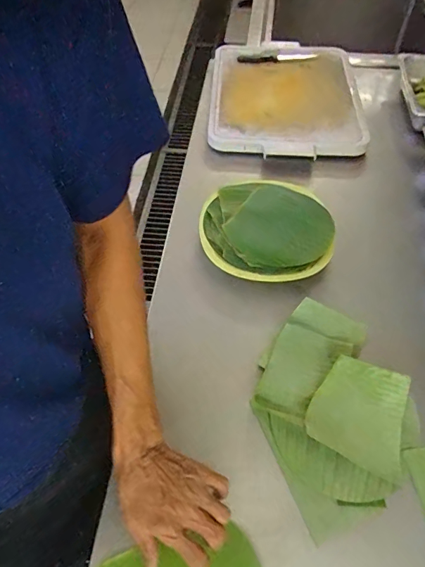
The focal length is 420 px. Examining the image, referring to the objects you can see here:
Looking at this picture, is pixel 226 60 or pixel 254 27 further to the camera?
pixel 254 27

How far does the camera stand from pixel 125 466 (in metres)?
0.45

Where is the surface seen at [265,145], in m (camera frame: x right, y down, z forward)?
(0.119, -0.311, 0.942)

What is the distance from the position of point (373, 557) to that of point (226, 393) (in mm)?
257

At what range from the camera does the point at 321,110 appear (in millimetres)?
1042

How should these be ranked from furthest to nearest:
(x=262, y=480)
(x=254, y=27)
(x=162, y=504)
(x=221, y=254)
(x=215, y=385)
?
(x=254, y=27), (x=221, y=254), (x=215, y=385), (x=262, y=480), (x=162, y=504)

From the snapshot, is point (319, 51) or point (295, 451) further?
point (319, 51)

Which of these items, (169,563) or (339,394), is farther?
(339,394)

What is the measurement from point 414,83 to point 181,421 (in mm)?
1091

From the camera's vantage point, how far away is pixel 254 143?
947mm

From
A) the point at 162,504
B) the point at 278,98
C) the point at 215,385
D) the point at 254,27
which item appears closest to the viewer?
the point at 162,504

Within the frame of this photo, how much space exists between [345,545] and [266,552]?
3.68 inches

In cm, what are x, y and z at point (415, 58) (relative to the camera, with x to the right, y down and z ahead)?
(54.4, -60.2, 112.1)

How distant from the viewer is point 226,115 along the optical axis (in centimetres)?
102.0

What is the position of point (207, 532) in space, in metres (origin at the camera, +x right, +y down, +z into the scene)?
(-0.005, 0.261, 0.438)

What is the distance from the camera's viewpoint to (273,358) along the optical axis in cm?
62.6

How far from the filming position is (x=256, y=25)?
1423 mm

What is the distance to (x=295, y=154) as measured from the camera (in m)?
0.94

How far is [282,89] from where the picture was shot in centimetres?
108.3

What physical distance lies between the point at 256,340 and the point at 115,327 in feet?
0.90

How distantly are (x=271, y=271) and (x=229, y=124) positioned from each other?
1.509 feet

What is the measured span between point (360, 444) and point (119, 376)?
0.32m

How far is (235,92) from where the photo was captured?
1.09 metres
